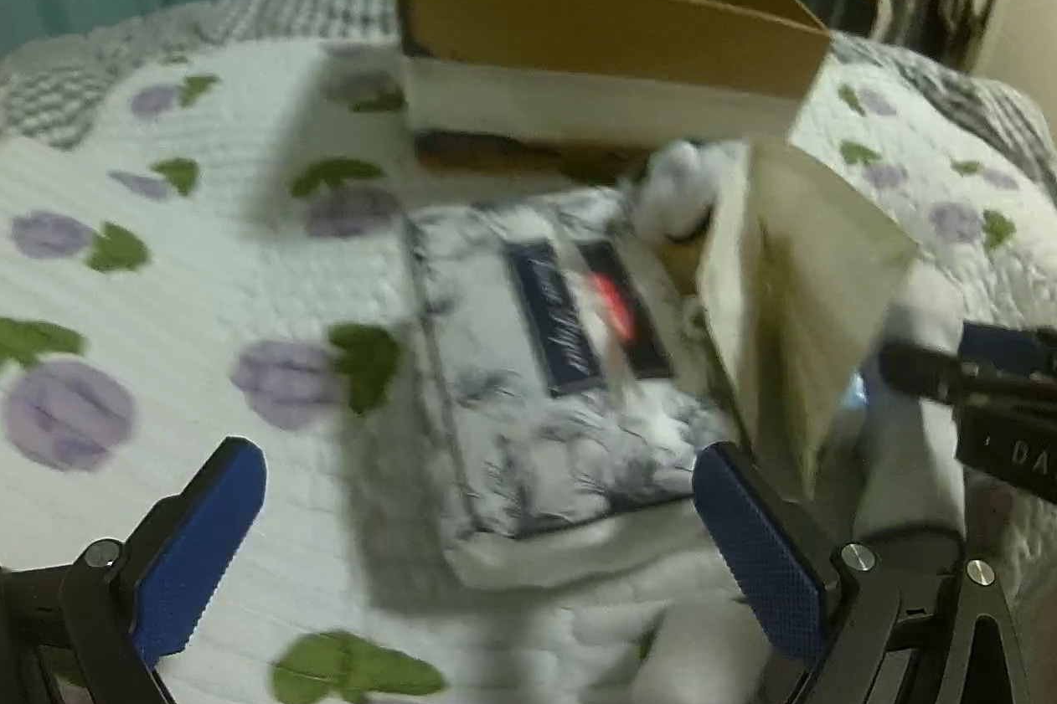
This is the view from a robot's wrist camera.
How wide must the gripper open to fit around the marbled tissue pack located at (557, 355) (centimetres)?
7.4
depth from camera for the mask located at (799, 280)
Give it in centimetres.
13.7
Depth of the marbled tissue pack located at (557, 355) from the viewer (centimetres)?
13.2
